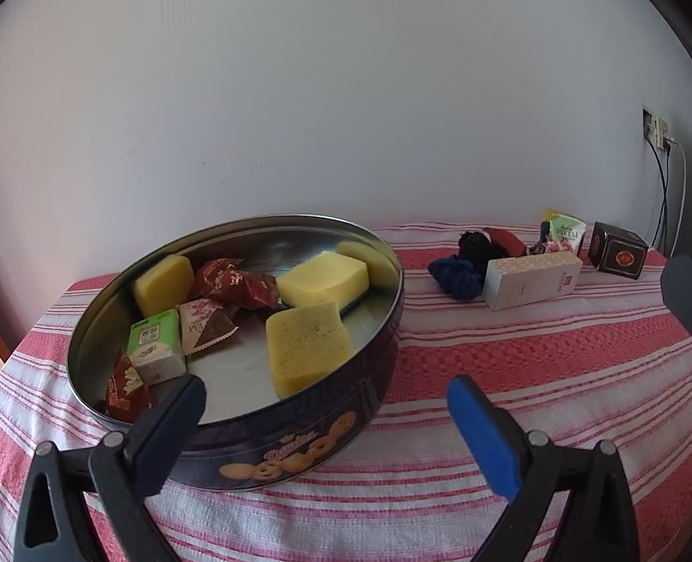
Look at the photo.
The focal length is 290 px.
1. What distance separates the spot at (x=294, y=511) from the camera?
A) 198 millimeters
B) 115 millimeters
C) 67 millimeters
B
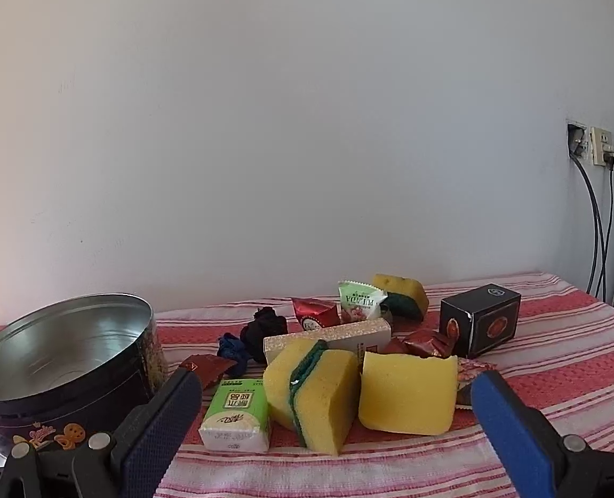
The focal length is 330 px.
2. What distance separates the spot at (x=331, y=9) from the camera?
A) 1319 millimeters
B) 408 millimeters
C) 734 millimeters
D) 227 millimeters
B
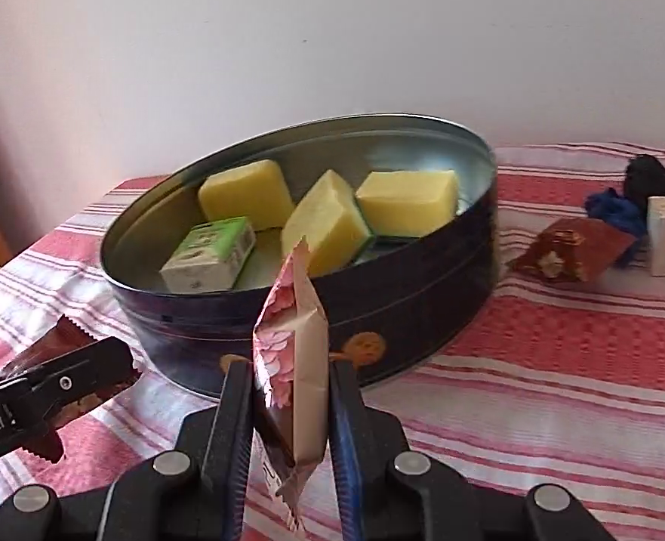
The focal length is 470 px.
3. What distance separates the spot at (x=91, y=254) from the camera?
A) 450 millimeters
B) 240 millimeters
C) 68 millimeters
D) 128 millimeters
A
